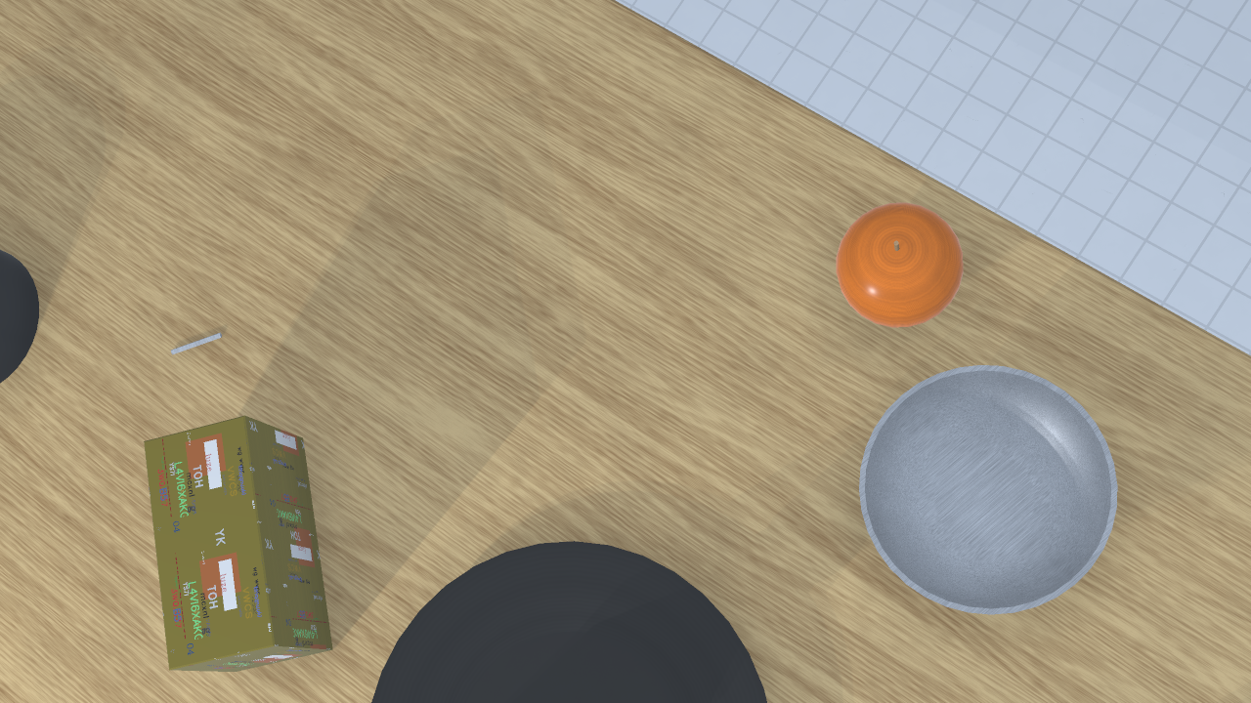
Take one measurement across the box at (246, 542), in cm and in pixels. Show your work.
Physical size ≈ 9.4 cm
Endpoints: (157, 555), (315, 533)
Size in pixels = √((315 - 157)² + (555 - 533)²) = 160 px
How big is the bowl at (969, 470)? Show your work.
Physical size ≈ 13.0 cm
Endpoints: (898, 399), (1078, 579)
Size in pixels = √((1078 - 898)² + (579 - 399)²) = 255 px
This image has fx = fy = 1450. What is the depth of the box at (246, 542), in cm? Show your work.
Depth = focal length · physical size / size in pixels = 1450 · 9.4 / 160 = 85.2 cm
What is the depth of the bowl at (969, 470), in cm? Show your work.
Depth = focal length · physical size / size in pixels = 1450 · 13.0 / 255 = 73.9 cm
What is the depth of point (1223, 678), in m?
0.75
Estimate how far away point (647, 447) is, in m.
0.85
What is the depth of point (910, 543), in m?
0.79
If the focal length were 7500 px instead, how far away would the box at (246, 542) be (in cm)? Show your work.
Depth = focal length · physical size / size in pixels = 7500 · 9.4 / 160 = 440.6 cm
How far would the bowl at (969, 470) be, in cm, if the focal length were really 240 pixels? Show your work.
Depth = focal length · physical size / size in pixels = 240 · 13.0 / 255 = 12.2 cm
